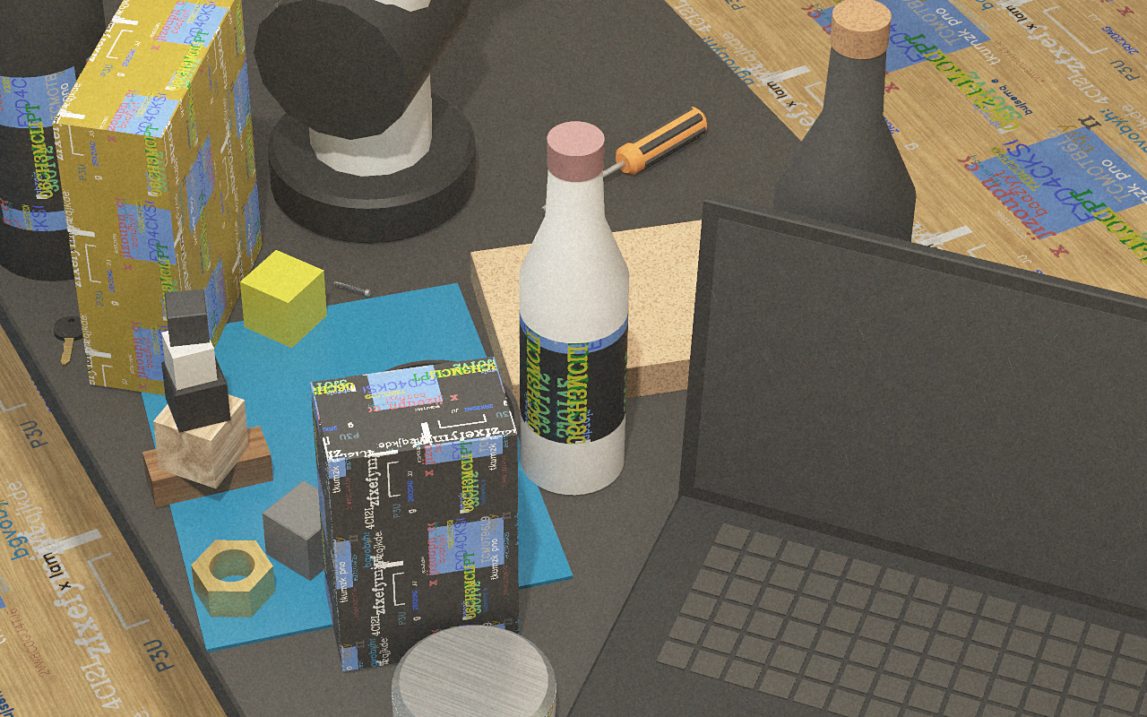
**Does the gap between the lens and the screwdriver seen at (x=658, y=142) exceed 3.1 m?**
no

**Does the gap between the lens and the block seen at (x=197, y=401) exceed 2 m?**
no

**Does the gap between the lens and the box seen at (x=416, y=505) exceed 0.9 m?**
yes

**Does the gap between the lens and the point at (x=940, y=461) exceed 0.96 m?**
yes

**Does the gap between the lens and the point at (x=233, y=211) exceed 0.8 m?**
yes

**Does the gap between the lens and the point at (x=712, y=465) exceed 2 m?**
no

